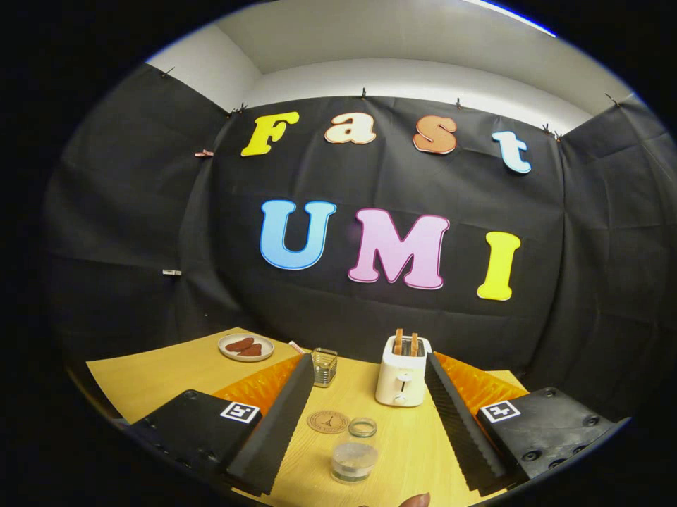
(1) Camera distance of the glossy white toaster at (402, 379)?
Solution: 0.41 metres
(2) Length of the straight line joining the glossy white toaster at (402, 379) and the spot at pixel (429, 153)?
Solution: 0.91 metres
(3) Not the pixel distance, the real one: how far is the spot at pixel (434, 291) from the spot at pixel (242, 373)?
Solution: 0.70 metres
(4) Is the spot at pixel (242, 373) set back farther from the camera than the spot at pixel (199, 286)? Yes or no?
Solution: No
(5) Who is nearer to the camera, the spot at pixel (247, 221) or the spot at pixel (364, 415)?
Solution: The spot at pixel (364, 415)
(6) Determine whether the spot at pixel (264, 103) is positioned farther from the camera than the spot at pixel (429, 153). Yes or no?
Solution: Yes
(7) From the camera, how far is the spot at pixel (434, 291)?
Solution: 0.76 metres
